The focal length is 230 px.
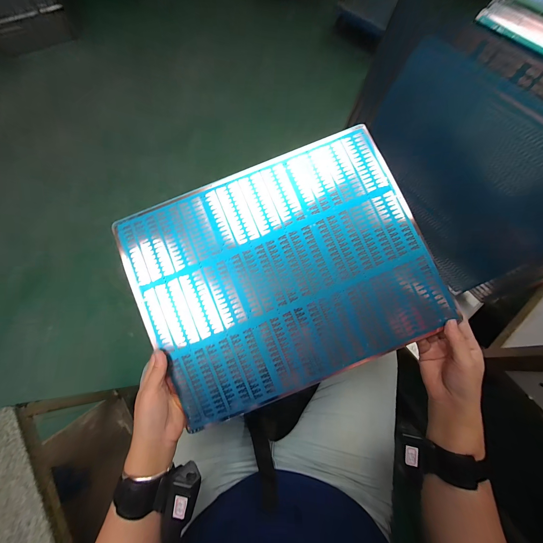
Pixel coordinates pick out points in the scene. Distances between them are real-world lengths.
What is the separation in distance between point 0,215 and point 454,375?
213.1 centimetres

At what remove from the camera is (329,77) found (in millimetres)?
1774

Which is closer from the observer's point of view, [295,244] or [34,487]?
[295,244]

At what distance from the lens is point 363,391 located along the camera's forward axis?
447 millimetres

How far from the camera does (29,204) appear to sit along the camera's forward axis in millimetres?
1339

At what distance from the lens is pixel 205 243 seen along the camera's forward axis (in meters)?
0.35

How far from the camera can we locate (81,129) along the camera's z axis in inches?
61.26

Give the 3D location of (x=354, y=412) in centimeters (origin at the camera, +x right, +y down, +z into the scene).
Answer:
(15.7, 26.9, 43.6)

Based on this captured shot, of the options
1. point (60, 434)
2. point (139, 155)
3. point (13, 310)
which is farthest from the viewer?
point (139, 155)

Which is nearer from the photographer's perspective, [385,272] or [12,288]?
[385,272]

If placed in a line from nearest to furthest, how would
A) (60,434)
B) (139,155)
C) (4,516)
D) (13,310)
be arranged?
(4,516) < (60,434) < (13,310) < (139,155)

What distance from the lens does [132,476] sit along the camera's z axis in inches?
10.91

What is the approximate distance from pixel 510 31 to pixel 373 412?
30.34 inches

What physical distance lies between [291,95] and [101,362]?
2.16 meters

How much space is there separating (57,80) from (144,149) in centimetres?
75.3

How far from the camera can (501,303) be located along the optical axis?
0.61 metres

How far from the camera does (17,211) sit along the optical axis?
1.33 m

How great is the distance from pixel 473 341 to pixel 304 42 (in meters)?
2.68

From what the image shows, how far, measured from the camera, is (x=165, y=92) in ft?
5.85

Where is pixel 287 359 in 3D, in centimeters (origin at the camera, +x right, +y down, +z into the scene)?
(2.2, 12.7, 33.0)

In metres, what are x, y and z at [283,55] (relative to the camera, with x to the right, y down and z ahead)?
(0.098, -1.703, 1.809)

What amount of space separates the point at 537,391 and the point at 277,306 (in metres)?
0.43

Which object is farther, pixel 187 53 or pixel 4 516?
pixel 187 53
